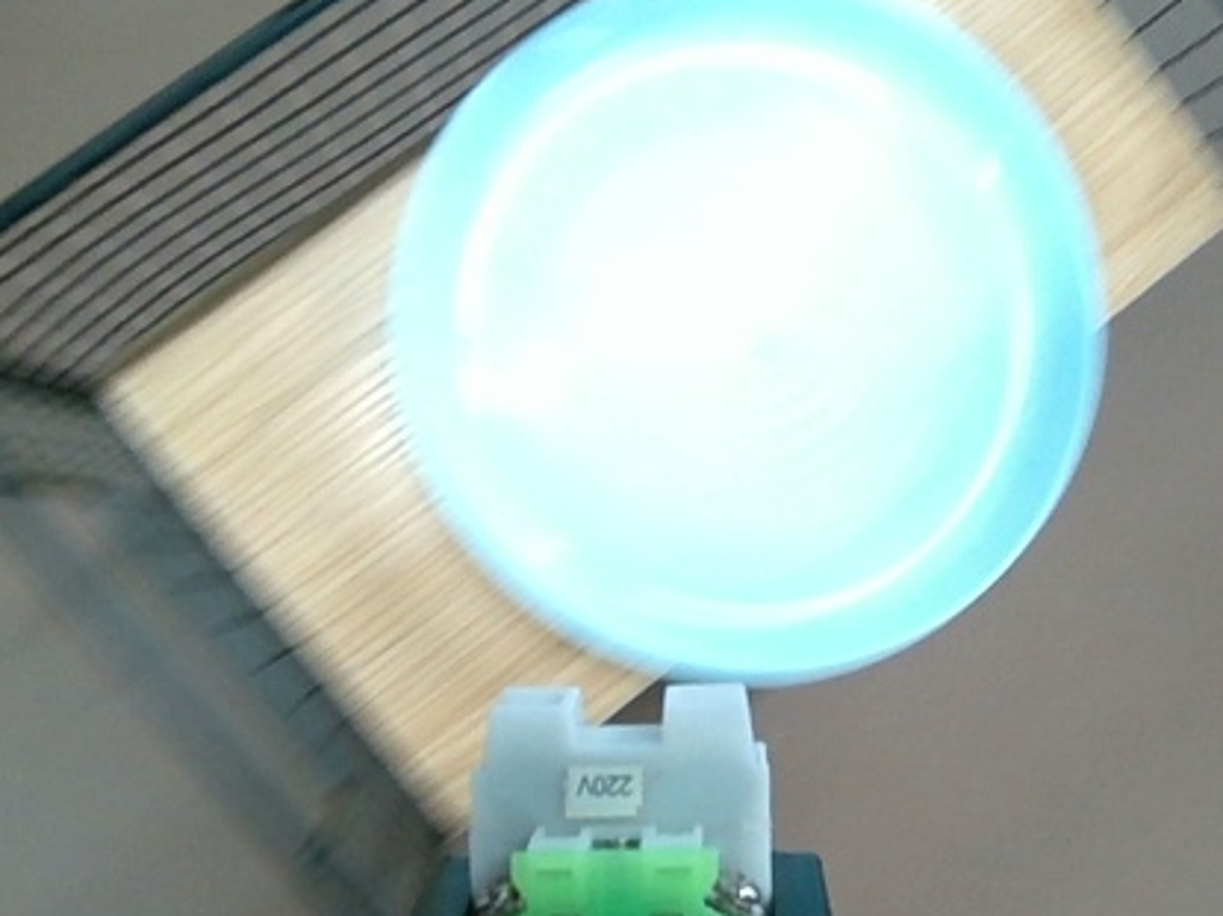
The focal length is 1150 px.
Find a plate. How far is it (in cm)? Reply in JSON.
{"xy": [747, 313], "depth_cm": 31.8}
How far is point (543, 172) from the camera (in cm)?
30.3
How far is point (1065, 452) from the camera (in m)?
0.332
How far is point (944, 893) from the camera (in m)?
0.492
